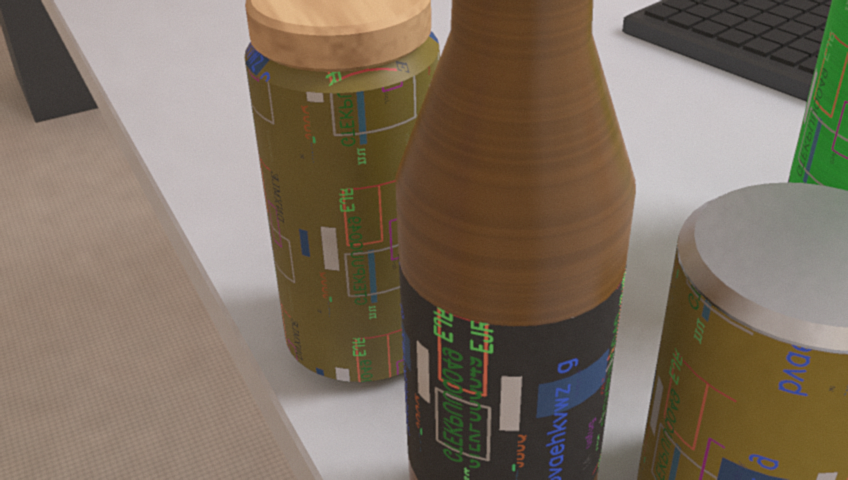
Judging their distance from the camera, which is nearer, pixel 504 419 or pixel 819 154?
pixel 504 419

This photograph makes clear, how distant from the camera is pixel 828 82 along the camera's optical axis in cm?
36.5

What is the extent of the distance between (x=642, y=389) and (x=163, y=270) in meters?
1.51

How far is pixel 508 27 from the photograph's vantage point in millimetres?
195

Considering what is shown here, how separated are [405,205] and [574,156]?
0.04m

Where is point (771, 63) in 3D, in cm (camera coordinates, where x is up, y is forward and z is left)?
(10.6, 56.3, -20.9)

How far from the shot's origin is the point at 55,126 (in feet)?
7.31

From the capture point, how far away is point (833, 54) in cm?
36.0

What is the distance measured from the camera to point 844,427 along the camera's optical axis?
0.798 feet

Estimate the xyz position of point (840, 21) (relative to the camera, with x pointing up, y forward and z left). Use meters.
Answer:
(0.083, 0.353, -0.157)

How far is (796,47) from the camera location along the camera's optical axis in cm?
57.3

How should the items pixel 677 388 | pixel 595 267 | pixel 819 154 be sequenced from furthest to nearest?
pixel 819 154
pixel 677 388
pixel 595 267

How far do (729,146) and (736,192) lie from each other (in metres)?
0.25

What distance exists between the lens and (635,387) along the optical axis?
0.37 meters

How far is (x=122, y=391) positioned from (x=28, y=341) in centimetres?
23.1

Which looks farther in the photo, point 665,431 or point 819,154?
point 819,154

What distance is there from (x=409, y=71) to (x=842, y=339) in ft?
0.49

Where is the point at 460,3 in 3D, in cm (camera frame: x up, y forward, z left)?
(5.1, 20.0, -0.8)

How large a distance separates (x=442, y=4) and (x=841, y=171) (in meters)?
0.38

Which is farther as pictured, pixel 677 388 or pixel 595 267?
pixel 677 388

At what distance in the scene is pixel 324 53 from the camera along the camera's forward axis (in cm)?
28.5

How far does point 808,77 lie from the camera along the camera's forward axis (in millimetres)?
547

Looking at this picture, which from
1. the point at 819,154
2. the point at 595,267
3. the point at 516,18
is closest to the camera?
the point at 516,18
